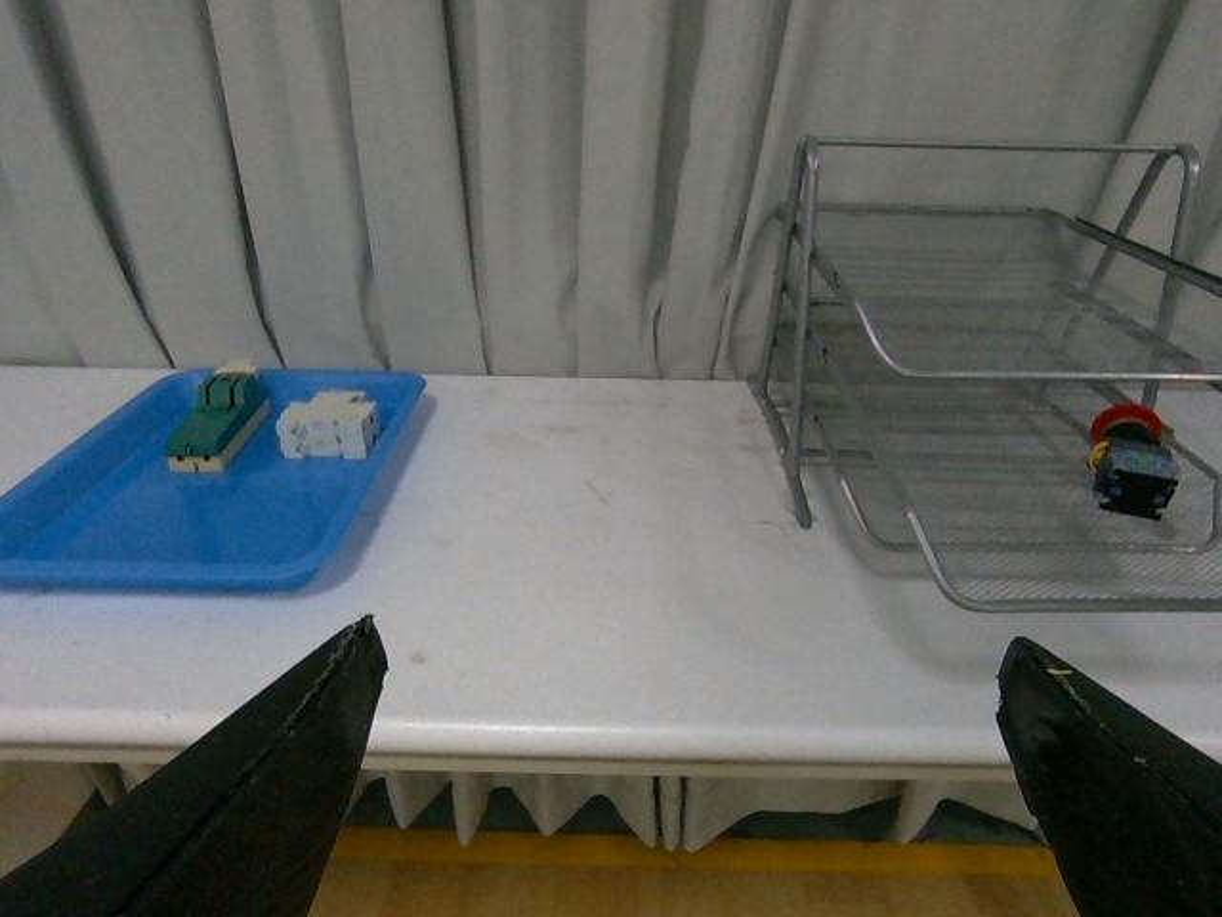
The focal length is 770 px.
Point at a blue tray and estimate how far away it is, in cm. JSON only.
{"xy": [191, 509], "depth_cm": 59.5}
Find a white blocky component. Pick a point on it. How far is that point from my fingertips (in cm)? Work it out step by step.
Where the fingertips would meet: at (677, 630), depth: about 10.2 cm
White blocky component: at (323, 425), depth: about 64.5 cm
Ahead = object depth - fingertip depth = 64.5 - 10.2 = 54.3 cm
Right of the fingertips: about -25.2 cm
Down from the fingertips: about -5.9 cm
Total distance = sqrt(ahead^2 + right^2 + down^2) = sqrt(54.3^2 + (-25.2)^2 + (-5.9)^2) = 60.2 cm
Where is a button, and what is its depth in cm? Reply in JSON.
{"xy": [1129, 461], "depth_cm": 43.1}
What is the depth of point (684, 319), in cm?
76.0
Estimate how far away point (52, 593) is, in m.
0.51
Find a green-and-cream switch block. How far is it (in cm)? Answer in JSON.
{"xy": [216, 417], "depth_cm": 65.8}
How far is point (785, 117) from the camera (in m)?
0.66
